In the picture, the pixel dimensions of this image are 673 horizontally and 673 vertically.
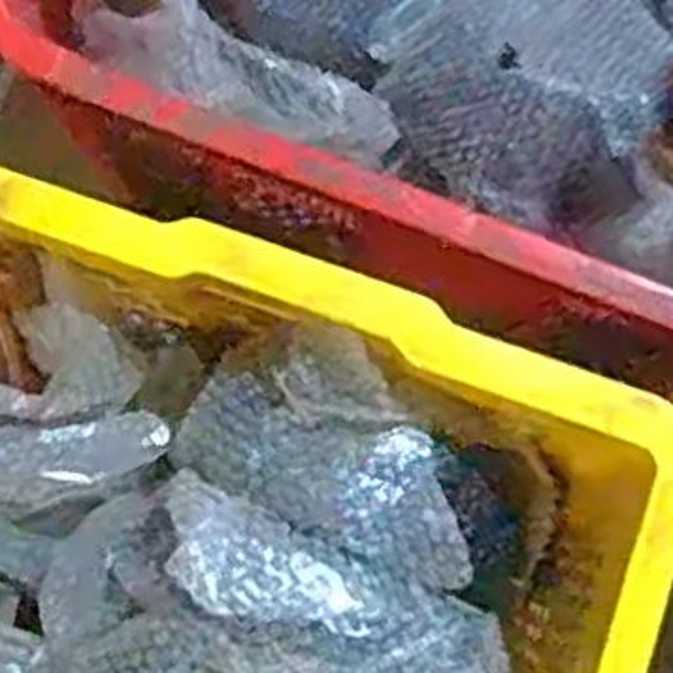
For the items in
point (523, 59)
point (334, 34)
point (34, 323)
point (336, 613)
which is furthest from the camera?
point (334, 34)

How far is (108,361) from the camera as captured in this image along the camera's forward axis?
548mm

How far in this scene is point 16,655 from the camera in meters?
0.519

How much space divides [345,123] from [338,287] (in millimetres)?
218

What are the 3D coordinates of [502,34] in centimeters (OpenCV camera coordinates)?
(9.3, -17.0, 66.6)

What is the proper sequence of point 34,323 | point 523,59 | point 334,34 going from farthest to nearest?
point 334,34
point 523,59
point 34,323

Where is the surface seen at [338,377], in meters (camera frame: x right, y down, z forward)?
(0.001, 0.018, 0.507)

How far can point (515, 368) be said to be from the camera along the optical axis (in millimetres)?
480

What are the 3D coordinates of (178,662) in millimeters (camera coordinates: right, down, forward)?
(-66, 135, 493)

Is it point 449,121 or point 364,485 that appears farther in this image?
point 449,121

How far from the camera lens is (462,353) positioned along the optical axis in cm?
48.0

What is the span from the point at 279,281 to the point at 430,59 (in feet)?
0.836

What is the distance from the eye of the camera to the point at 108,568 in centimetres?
54.2

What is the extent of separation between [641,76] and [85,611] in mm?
416

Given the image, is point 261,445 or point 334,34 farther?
point 334,34

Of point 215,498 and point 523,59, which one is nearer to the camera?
point 215,498

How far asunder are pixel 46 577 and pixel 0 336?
4.52 inches

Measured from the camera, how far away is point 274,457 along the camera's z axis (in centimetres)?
50.5

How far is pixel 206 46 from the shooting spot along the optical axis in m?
0.654

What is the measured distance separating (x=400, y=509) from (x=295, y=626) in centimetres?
6.4

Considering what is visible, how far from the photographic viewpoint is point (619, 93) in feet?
2.163

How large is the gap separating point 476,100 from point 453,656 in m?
0.315

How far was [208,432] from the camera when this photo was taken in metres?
0.531
